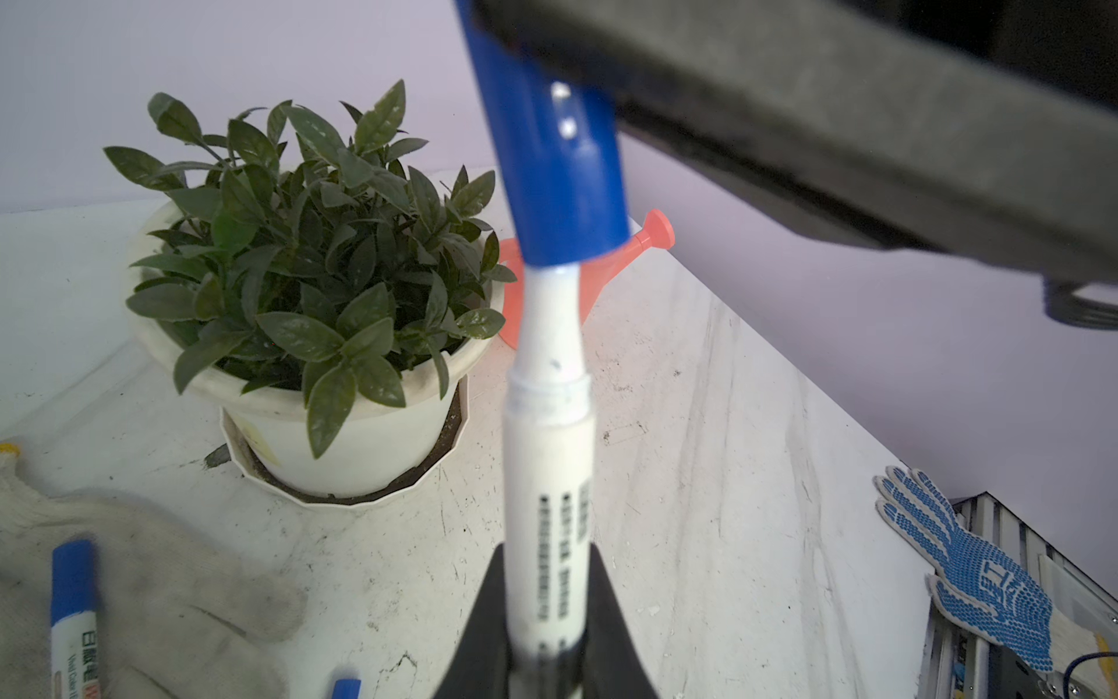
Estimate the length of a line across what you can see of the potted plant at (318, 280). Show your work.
Real size ≈ 20.2 cm
Edge pixels: (294, 105), (348, 495)
Apparent size = √((348 - 294)² + (495 - 105)²) = 394 px
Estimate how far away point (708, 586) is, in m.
0.310
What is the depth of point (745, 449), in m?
0.413
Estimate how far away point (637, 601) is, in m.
0.287
